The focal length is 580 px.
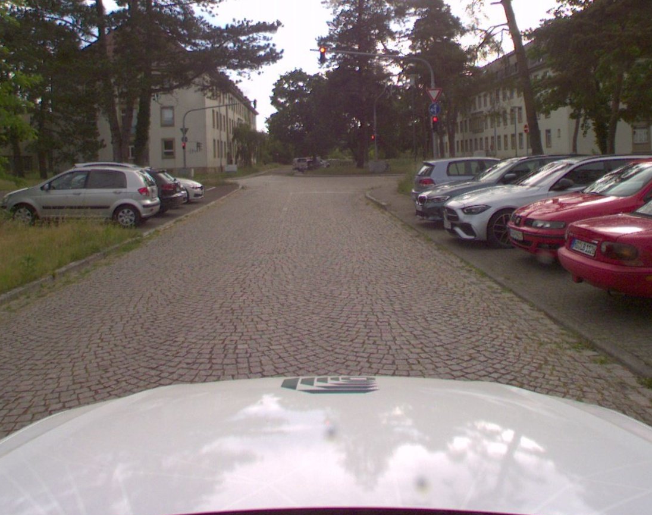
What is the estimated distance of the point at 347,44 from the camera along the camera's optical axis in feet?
174

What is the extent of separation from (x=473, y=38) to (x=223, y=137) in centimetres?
4655

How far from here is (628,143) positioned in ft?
207

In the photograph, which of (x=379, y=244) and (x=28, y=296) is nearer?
(x=28, y=296)

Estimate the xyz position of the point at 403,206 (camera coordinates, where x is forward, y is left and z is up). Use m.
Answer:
(17.65, -2.35, 1.60)

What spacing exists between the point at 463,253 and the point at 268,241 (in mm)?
3674

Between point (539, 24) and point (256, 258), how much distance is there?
436 inches

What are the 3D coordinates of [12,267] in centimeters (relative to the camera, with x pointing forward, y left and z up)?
(828, 445, -12)

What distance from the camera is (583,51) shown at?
14.9 meters

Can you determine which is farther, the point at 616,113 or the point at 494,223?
the point at 616,113

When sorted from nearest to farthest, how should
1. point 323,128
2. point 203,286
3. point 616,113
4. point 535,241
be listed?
point 203,286, point 535,241, point 616,113, point 323,128

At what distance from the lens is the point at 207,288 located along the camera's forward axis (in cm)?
717

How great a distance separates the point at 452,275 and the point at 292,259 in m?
2.44

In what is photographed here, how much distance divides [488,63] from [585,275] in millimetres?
31573

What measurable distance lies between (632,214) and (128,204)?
11.6 meters

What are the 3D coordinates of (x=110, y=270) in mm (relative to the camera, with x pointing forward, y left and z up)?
(8899, 3265, -162)

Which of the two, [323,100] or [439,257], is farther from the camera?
[323,100]

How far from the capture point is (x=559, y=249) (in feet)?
20.8

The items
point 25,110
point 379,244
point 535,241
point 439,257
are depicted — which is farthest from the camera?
point 25,110

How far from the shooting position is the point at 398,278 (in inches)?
297

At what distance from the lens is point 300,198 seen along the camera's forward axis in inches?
913

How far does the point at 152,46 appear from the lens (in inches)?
1245

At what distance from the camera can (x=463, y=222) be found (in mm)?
9881
